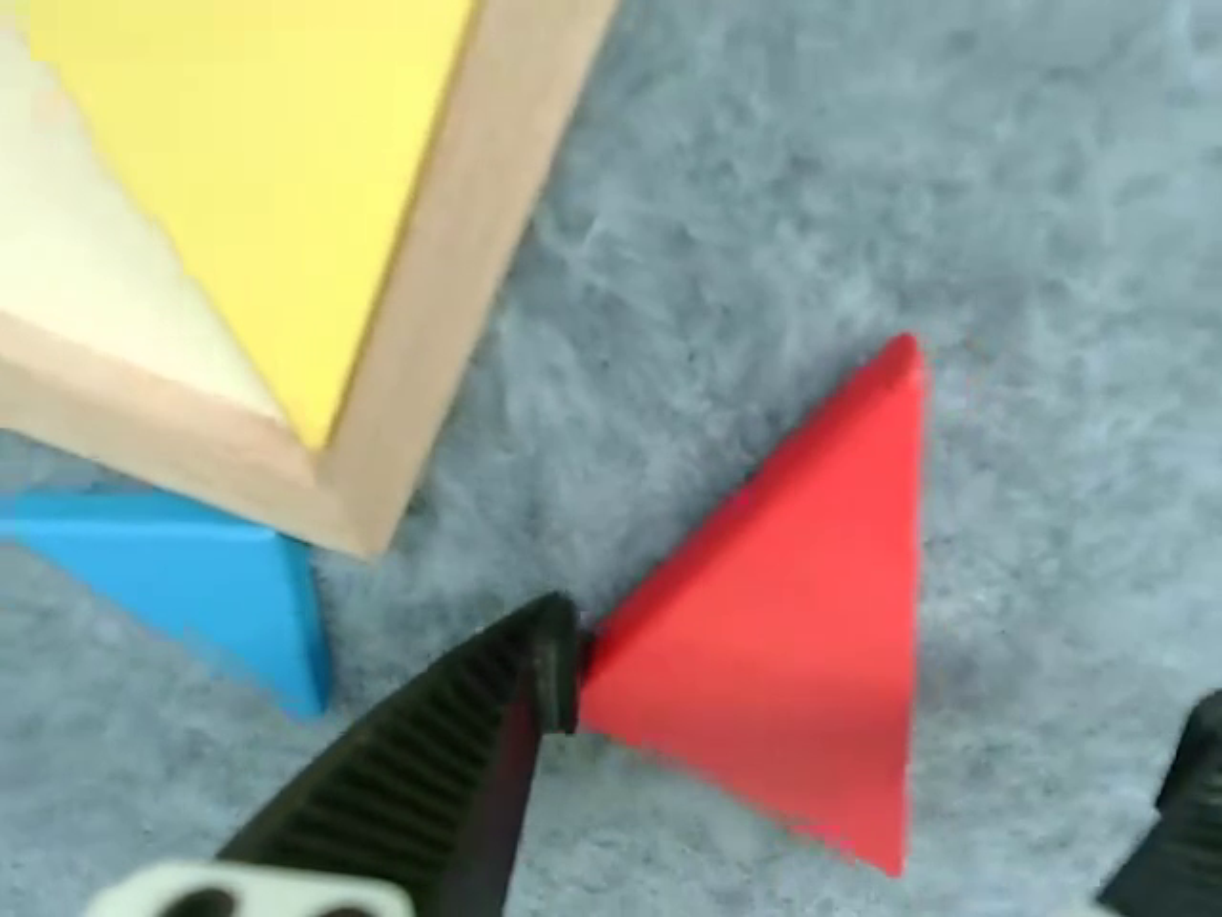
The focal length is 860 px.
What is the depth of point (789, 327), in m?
0.094
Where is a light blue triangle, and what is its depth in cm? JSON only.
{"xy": [210, 577], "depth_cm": 10.7}
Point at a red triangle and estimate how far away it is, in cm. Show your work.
Location: (757, 663)
Opposite edges: (636, 590), (915, 605)
Apparent size = √((915 − 636)² + (605 − 590)²) = 279 px
Physical size ≈ 3.5 cm
Depth = focal length × physical size / apparent size = 860 × 3.5 / 279 = 10.8 cm
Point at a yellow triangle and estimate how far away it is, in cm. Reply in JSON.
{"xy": [264, 125], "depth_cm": 7.5}
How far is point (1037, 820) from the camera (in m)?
0.143
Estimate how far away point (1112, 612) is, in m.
0.116
